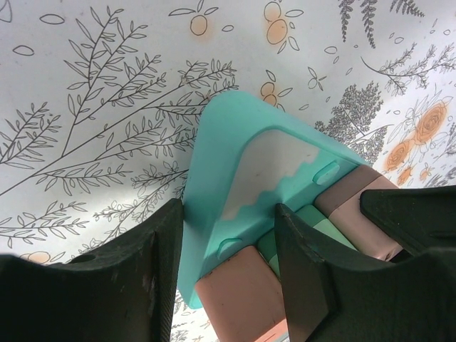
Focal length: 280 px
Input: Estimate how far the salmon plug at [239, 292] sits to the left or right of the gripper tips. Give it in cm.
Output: 0.6 cm right or so.
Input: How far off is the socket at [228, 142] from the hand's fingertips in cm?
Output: 5.1 cm in a straight line.
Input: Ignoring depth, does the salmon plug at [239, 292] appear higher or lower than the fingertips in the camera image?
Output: In the camera image, the salmon plug at [239, 292] appears lower than the fingertips.
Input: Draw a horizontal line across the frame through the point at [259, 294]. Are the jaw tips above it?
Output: Yes.
